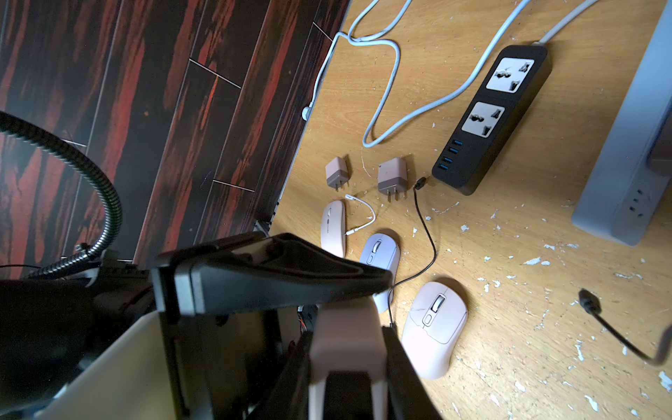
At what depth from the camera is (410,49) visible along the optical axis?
0.41 metres

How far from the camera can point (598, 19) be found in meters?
0.24

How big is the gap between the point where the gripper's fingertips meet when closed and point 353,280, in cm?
2.3

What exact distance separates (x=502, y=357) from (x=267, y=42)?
709mm

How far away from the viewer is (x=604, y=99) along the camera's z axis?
22.4 cm

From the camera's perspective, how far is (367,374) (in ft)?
0.25

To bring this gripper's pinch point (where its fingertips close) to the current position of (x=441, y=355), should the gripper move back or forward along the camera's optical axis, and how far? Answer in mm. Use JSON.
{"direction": "forward", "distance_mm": 164}

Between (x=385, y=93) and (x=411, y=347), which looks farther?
(x=385, y=93)

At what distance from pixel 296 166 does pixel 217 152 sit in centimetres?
20.3

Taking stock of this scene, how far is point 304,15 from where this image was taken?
0.60m

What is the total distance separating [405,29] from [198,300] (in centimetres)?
50.6

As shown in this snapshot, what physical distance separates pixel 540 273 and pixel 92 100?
29.05 inches

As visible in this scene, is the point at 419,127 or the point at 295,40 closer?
the point at 419,127

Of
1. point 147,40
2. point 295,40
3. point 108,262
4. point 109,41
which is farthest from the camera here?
point 295,40

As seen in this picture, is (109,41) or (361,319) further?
(109,41)

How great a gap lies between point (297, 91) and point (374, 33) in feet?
0.85

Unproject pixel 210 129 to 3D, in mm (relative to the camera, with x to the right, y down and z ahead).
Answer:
(-314, -178, 570)

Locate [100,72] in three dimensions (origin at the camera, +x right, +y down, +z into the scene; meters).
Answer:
(-0.444, -0.234, 0.433)

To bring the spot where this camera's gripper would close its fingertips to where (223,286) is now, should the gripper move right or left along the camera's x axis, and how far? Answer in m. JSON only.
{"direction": "left", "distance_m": 0.054}

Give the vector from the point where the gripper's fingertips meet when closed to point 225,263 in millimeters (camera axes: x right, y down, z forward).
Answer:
(-53, -29, 5)

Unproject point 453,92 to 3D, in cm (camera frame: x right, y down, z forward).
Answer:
(16.0, -15.2, 33.1)

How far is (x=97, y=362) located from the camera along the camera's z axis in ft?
0.25

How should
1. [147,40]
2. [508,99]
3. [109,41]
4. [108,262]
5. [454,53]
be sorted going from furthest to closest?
1. [147,40]
2. [109,41]
3. [454,53]
4. [508,99]
5. [108,262]

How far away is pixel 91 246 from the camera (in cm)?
13.6

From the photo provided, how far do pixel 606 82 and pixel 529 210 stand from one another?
5.15 inches

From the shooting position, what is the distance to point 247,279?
0.10 metres

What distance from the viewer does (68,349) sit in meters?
0.11
